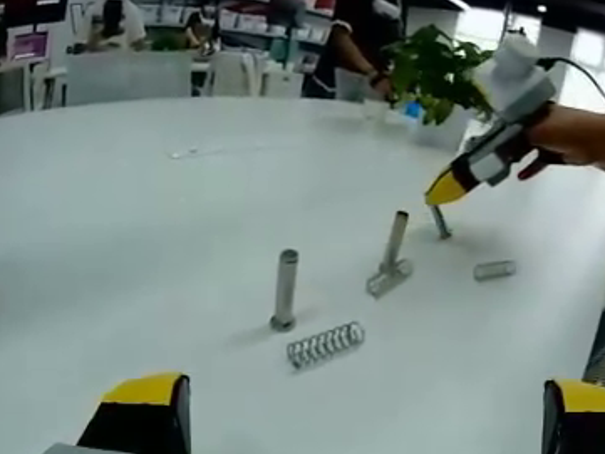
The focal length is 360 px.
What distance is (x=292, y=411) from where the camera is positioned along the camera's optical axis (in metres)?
0.18

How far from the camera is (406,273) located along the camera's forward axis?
0.31 metres

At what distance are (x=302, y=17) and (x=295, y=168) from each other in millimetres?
3920

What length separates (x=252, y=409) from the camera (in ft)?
0.58

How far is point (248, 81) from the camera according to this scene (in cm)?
277.7

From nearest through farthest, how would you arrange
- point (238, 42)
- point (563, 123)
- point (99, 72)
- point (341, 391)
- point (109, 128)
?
point (341, 391)
point (563, 123)
point (109, 128)
point (99, 72)
point (238, 42)

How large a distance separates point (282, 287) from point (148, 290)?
0.370ft

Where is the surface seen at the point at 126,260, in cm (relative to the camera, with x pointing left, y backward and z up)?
(15.5, -28.3, -2.9)

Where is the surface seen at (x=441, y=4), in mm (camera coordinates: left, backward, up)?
(-2050, -4544, 3594)

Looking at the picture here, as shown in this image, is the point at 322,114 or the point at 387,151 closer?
the point at 387,151

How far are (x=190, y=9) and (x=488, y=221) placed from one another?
16.255 feet

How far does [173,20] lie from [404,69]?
438.1 cm

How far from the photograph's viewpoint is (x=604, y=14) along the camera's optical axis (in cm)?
261.4

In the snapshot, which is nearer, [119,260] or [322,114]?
[119,260]

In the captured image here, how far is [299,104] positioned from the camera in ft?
4.01

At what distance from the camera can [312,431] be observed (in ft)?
0.56

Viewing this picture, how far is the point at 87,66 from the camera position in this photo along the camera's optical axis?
0.95 metres

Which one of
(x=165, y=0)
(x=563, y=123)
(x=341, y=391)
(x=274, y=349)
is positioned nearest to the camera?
(x=341, y=391)

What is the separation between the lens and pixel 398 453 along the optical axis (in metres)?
0.16

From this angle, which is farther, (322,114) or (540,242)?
(322,114)

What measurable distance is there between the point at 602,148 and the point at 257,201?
0.38 metres

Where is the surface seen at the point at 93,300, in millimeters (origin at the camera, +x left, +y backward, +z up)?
(161, -232, -55)

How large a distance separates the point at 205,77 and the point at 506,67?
293.3 cm
